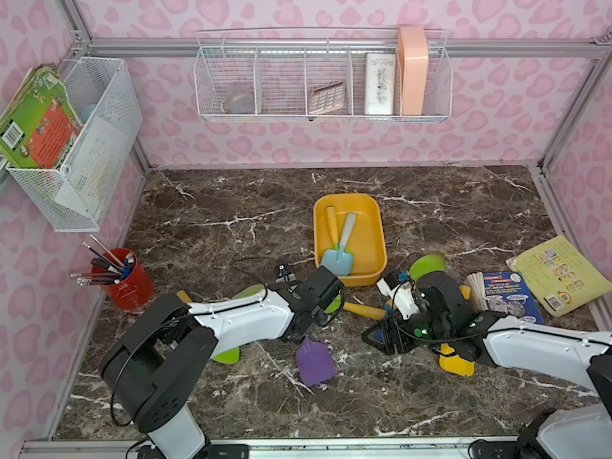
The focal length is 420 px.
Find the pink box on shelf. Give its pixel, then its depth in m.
(413, 54), 0.827 m
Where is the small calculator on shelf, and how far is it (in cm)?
(328, 99), 96.0 cm
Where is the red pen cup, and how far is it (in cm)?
(129, 284), 88.3 cm
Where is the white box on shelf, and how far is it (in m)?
(380, 67), 0.936 m
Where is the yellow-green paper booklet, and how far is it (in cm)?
(553, 270), 100.5 cm
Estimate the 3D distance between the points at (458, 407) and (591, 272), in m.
0.484
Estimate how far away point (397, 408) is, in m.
0.816
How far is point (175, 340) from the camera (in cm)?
51.6
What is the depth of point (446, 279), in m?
0.710
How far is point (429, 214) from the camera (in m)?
1.123
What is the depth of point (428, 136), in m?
1.204
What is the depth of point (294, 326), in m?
0.664
